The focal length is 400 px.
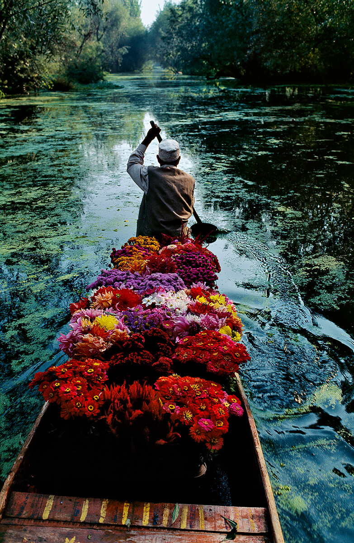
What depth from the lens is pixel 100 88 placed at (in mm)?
33719

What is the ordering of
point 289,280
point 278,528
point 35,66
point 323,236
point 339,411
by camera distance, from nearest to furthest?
point 278,528 < point 339,411 < point 289,280 < point 323,236 < point 35,66

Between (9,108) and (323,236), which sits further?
(9,108)

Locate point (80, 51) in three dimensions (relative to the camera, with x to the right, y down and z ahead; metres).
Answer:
(-8.85, -20.21, 36.81)

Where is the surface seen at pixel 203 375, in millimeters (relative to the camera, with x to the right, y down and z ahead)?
(161, 631, 2424)

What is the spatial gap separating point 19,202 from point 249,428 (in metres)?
6.20

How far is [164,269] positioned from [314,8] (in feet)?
81.3

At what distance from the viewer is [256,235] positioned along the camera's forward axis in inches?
228

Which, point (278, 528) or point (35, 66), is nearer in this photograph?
point (278, 528)

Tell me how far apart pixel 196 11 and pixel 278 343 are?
52443 mm

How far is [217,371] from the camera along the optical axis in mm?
2311

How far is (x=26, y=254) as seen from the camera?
515 centimetres

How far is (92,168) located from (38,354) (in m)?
6.76

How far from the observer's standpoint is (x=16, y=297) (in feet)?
13.9

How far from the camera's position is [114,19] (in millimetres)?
58219

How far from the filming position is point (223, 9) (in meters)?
33.2

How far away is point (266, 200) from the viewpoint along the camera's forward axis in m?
7.18

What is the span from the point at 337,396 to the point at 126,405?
5.74 ft

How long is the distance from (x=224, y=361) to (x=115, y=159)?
339 inches

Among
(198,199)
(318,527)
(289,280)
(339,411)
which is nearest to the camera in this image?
(318,527)

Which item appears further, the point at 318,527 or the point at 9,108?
the point at 9,108

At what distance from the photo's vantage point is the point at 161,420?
6.36 ft

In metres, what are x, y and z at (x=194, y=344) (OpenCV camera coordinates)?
(0.10, 0.44, 2.44)
